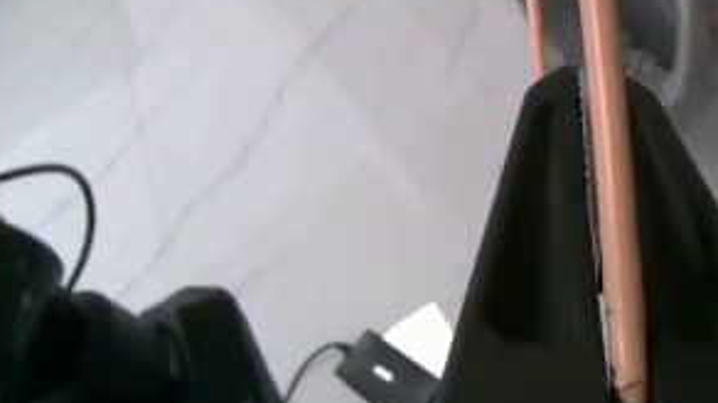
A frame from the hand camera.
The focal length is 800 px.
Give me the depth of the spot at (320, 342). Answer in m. 1.615 m.
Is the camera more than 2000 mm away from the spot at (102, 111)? Yes.
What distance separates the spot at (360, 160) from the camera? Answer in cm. 186.2 cm.
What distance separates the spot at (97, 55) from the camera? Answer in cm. 290.6 cm.
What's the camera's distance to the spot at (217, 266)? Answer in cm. 191.0 cm.
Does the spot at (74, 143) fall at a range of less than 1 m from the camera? No.
